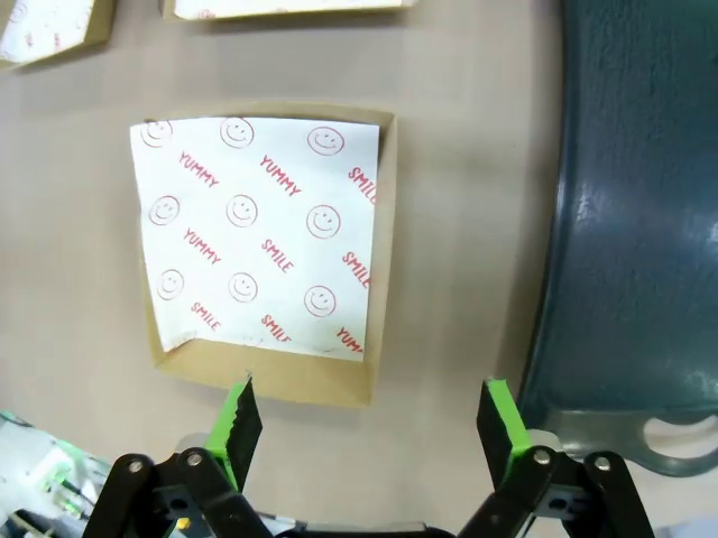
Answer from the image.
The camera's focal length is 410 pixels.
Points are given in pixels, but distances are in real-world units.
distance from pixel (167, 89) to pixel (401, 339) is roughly 20.0 centimeters
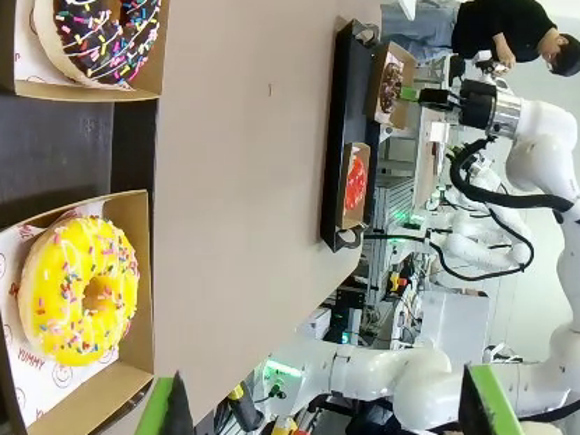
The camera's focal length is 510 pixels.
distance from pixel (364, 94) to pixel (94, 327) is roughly 70.4 centimeters
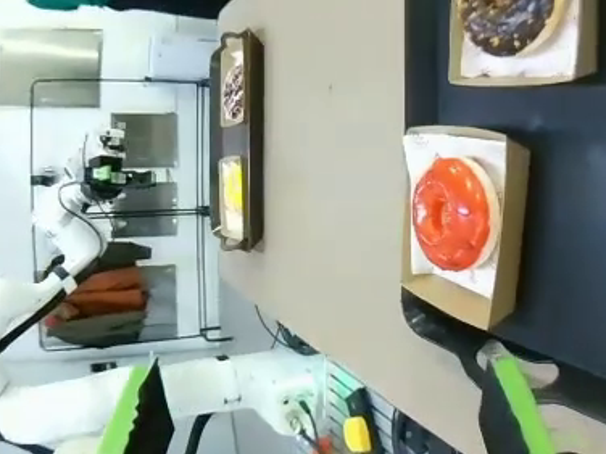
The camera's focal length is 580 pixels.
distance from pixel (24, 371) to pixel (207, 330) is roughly 148.5 centimeters
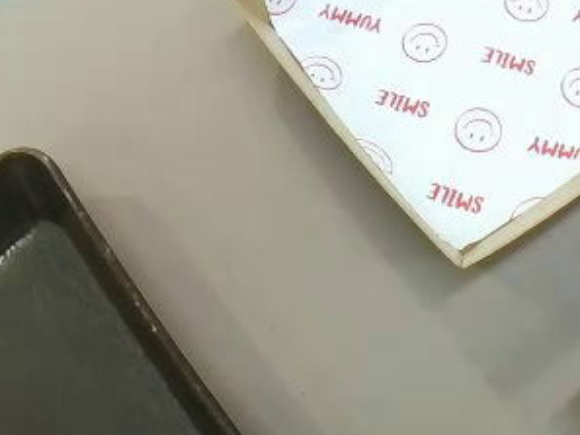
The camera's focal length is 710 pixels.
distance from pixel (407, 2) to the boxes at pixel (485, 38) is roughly 3.5 centimeters
